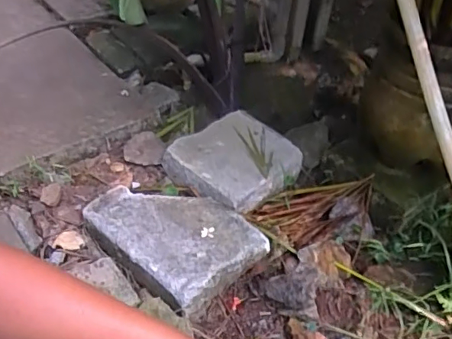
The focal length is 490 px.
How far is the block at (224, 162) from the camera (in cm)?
97.8
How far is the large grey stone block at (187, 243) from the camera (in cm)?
85.0
